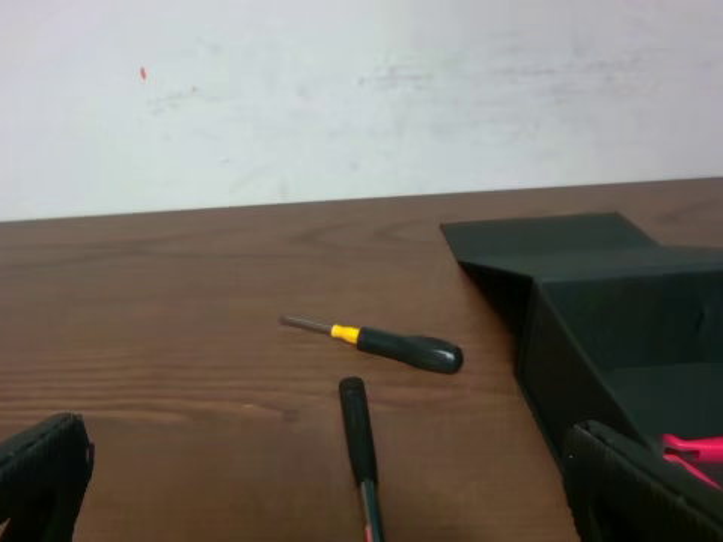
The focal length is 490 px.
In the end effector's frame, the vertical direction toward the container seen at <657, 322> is down.
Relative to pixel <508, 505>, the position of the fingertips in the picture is higher.
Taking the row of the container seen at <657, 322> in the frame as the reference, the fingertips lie below it.
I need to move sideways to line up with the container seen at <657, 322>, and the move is 21.6 cm to the right.
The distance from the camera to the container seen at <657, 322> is 32.0 cm.
